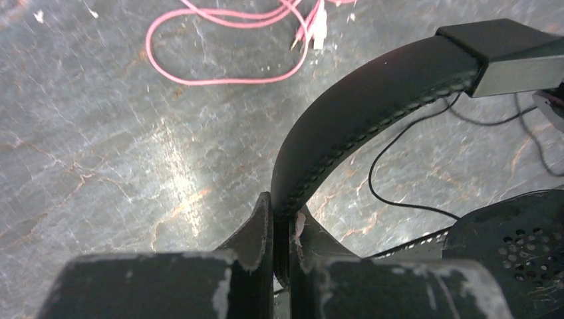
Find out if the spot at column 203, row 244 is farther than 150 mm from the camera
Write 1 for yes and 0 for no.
1

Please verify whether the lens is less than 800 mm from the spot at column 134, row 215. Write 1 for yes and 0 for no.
1

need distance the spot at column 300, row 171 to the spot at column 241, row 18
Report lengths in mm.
288 mm.

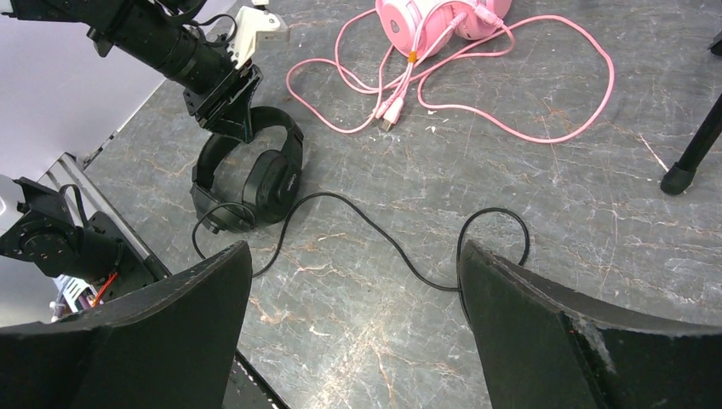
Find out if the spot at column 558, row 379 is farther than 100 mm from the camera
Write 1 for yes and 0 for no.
0

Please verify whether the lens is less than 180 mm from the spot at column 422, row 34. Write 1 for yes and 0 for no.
0

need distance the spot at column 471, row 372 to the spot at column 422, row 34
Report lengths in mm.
354 mm.

